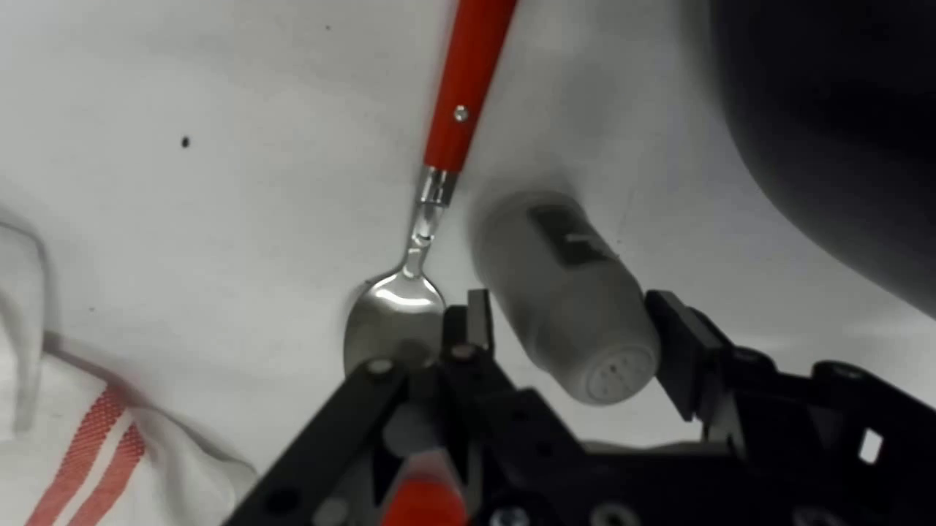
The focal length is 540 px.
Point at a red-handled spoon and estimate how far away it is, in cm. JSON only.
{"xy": [469, 86], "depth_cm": 16.3}
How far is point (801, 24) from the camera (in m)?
0.129
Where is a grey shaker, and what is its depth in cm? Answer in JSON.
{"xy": [564, 292], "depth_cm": 15.2}
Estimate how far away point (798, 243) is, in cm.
22.6
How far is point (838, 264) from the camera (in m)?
0.235
